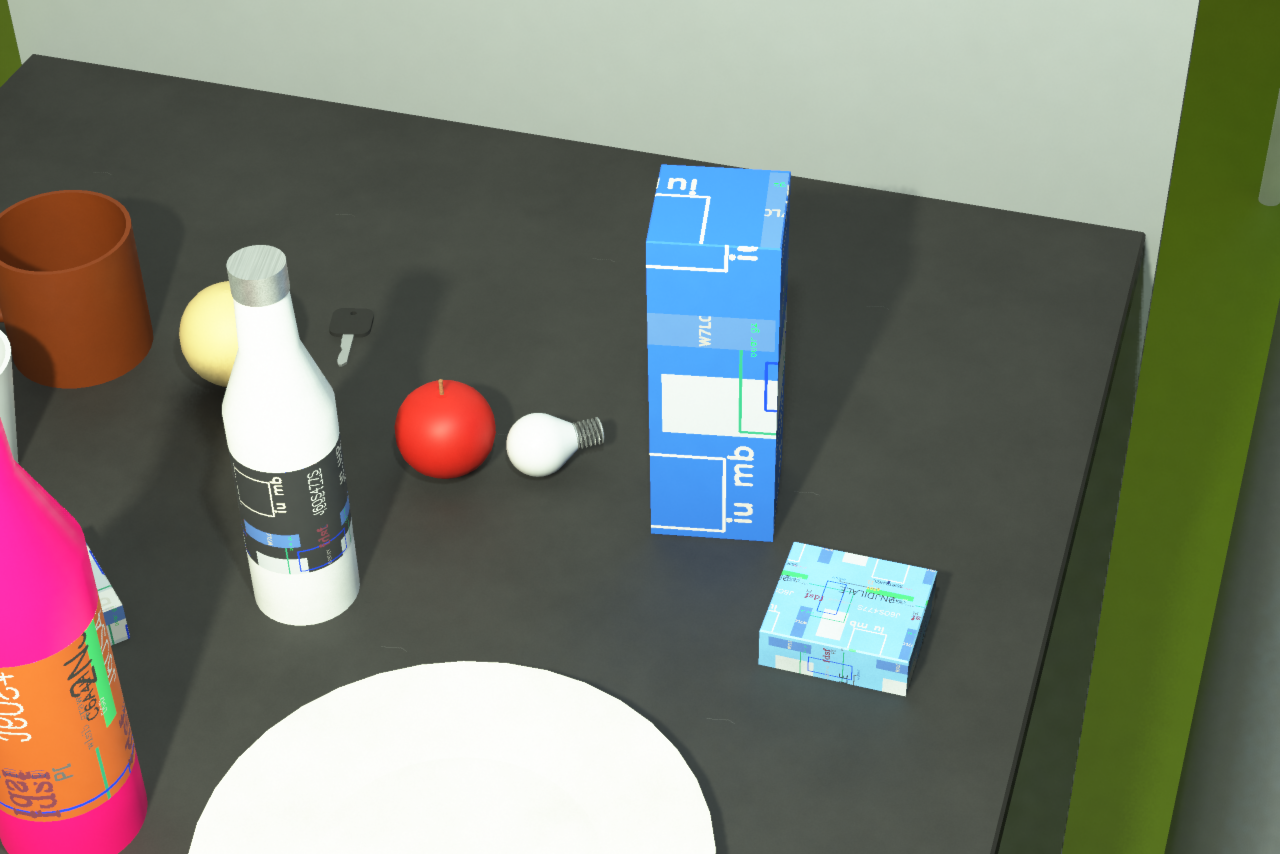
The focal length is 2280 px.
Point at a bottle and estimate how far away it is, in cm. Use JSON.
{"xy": [286, 453], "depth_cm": 120.1}
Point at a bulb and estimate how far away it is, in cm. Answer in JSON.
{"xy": [549, 442], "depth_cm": 135.1}
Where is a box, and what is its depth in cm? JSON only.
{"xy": [848, 618], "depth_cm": 124.2}
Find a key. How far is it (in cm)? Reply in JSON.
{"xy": [350, 328], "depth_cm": 148.4}
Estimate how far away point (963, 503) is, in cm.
135.1
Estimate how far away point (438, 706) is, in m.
1.218
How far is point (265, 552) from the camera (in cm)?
125.1
